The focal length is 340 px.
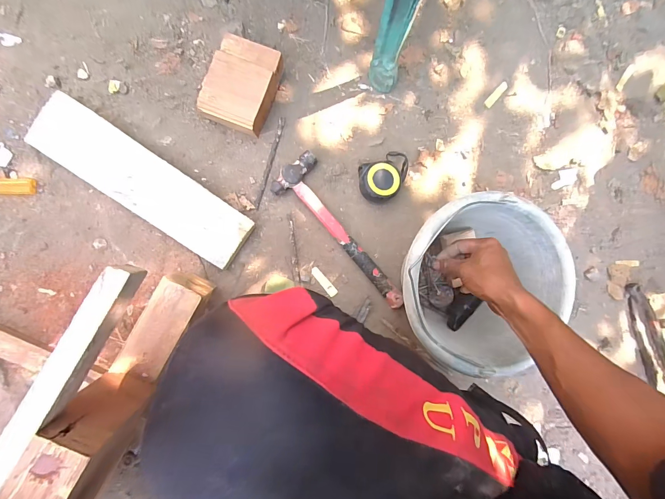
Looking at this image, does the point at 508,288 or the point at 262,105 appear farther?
the point at 262,105

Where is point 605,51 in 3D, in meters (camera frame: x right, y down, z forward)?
(0.564, -0.410, 0.693)

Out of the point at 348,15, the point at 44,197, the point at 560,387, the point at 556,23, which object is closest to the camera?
the point at 560,387

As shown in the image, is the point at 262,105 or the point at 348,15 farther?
the point at 348,15

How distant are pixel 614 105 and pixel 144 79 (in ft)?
2.95

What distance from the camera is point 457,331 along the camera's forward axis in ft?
1.93

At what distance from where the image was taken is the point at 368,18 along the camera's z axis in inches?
23.99

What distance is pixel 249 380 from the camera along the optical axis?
157 millimetres

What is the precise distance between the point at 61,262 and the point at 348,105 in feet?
1.78

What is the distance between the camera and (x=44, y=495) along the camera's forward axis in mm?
257

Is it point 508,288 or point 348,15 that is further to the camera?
point 348,15

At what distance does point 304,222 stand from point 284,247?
57mm

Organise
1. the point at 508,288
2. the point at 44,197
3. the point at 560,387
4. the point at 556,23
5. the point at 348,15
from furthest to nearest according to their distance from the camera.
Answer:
1. the point at 556,23
2. the point at 348,15
3. the point at 44,197
4. the point at 508,288
5. the point at 560,387

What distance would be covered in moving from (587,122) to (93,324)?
88.1cm

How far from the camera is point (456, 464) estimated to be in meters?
0.22

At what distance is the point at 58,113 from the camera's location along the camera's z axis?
0.50 metres

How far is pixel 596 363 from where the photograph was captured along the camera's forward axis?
0.33 metres

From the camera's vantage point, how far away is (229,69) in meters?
0.53

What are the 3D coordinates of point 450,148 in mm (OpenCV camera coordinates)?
(227, -195, 646)

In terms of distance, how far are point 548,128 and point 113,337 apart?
2.886 ft

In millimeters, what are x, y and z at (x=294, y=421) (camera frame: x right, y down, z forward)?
(-18, 80, 156)

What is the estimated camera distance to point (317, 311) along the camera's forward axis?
0.700 feet

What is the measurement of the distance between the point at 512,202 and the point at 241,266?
1.421 ft
